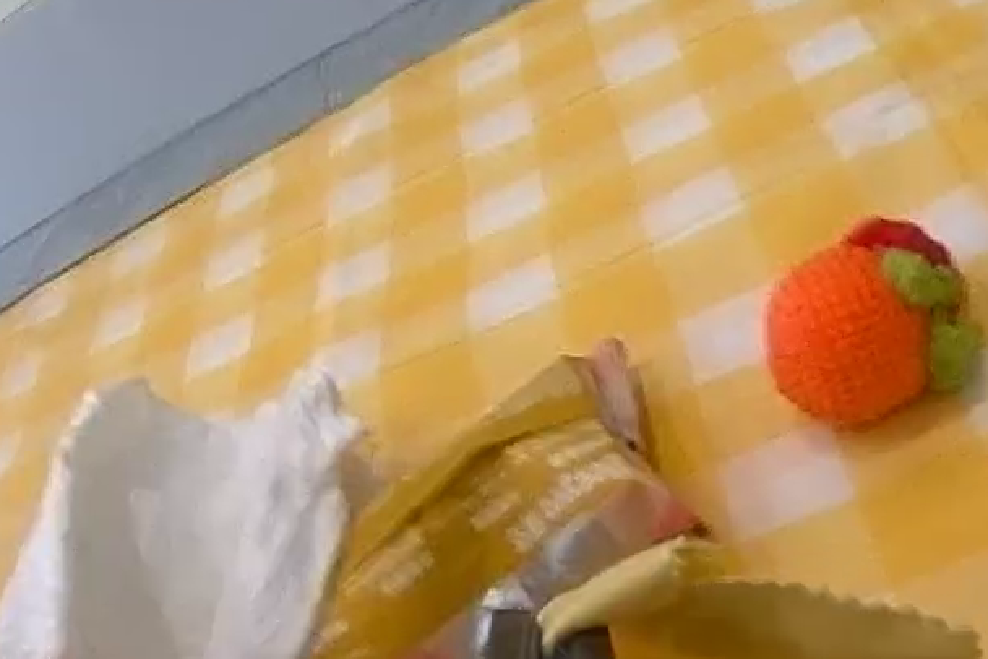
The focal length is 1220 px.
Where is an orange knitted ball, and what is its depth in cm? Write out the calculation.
Pixel: (844, 336)
Edges: (801, 264), (887, 415)
Span in the image = √((887 − 801)² + (415 − 264)²) = 174 px
Actual span ≈ 4.0 cm
Depth = focal length × actual span ÷ span in the image = 1220 × 4.0 ÷ 174 = 28.0 cm
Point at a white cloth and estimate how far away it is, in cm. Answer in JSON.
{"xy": [177, 564], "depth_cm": 29.3}
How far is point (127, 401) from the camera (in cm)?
31.5
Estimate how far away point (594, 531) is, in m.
0.266
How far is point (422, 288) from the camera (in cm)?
41.3
